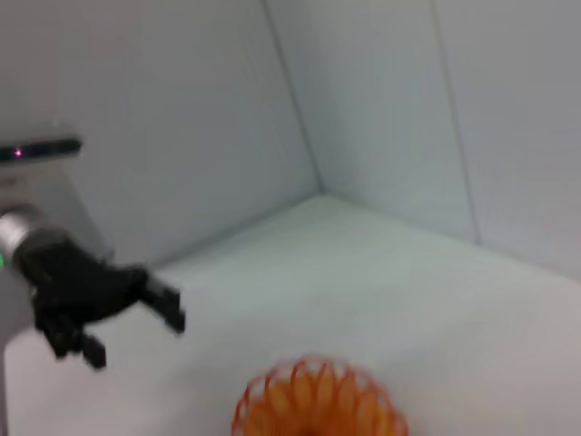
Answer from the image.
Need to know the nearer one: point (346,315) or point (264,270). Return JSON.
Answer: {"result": "point (346,315)"}
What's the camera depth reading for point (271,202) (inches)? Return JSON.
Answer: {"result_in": 41.3}
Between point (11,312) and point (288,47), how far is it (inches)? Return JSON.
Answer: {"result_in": 31.3}
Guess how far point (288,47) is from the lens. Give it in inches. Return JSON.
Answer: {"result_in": 37.4}
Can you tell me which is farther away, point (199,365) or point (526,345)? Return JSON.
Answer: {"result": "point (199,365)"}
